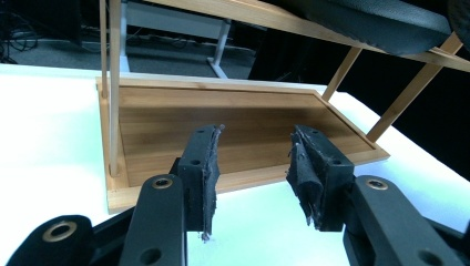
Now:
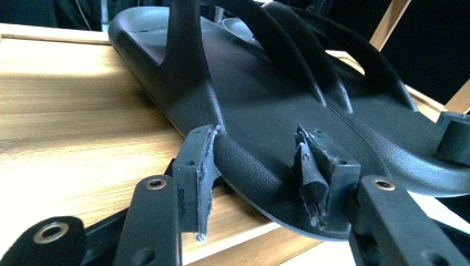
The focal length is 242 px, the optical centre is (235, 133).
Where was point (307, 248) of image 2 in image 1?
hidden
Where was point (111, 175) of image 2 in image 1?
out of view
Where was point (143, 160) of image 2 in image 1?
out of view
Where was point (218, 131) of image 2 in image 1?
moved
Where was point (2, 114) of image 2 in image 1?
out of view
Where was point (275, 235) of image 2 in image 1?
hidden
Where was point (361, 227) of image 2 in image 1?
on the gripper
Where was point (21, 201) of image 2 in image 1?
out of view
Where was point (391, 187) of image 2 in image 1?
on the gripper
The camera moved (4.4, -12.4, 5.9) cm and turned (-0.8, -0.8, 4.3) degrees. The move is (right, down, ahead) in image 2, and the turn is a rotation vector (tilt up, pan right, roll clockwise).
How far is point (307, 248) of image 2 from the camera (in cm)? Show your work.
Same point in image 1: hidden, so can't triangulate
Estimated depth ≈ 31.1 cm
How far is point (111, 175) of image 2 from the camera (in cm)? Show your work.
Same point in image 1: out of view, so can't triangulate
Estimated depth ≈ 11.2 cm
